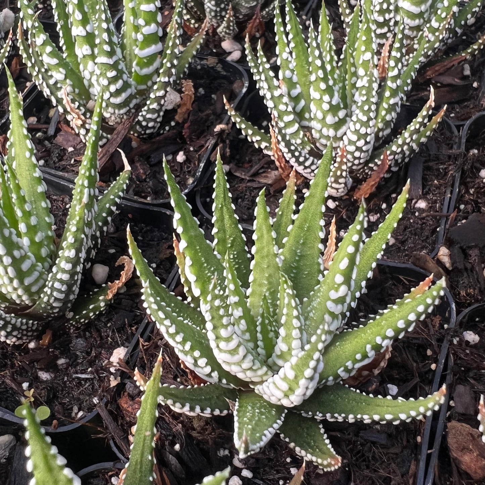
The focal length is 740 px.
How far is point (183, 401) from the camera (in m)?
0.201
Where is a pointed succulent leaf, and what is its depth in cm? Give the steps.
Pixel: (74, 231)
Edges: (54, 314), (101, 95)
Size in the image = sqrt((101 - 54)^2 + (314 - 95)^2) = 224 px
Actual size: about 6.9 cm
Depth = focal length * actual size / size in the image = 740 * 6.9 / 224 = 22.8 cm
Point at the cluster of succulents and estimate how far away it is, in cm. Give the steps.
Pixel: (280, 320)
Edges: (166, 165), (368, 422)
Size in the image = sqrt((368 - 166)^2 + (422 - 165)^2) = 327 px
Actual size: about 8.8 cm
Depth = focal length * actual size / size in the image = 740 * 8.8 / 327 = 19.9 cm
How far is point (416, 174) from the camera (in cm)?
28.3
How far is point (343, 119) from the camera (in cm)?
25.8
